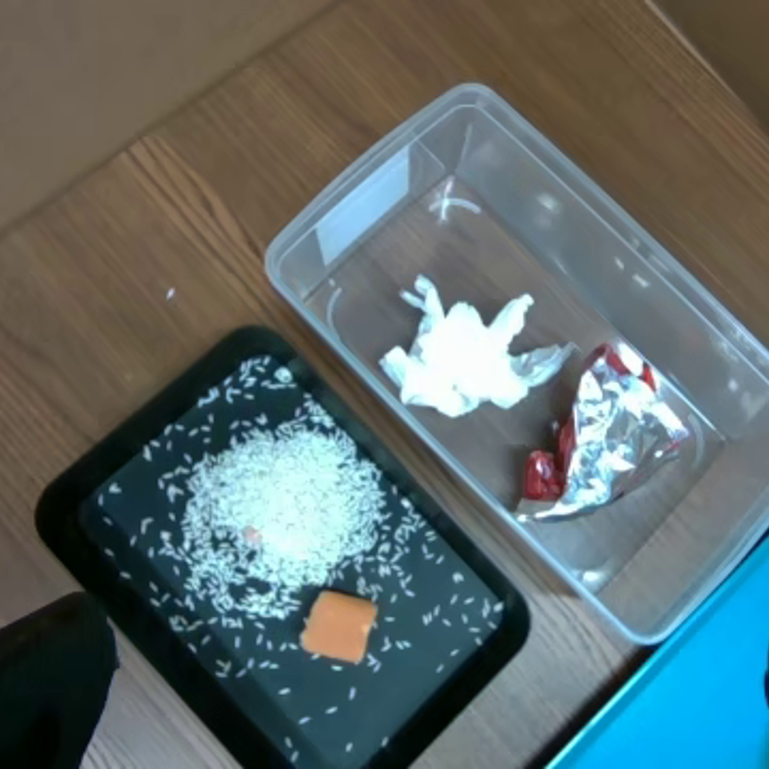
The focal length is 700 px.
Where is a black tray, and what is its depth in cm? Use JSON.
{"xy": [381, 708], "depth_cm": 44.6}
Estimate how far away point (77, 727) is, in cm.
8.7
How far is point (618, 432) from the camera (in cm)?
44.3
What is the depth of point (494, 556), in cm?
47.4
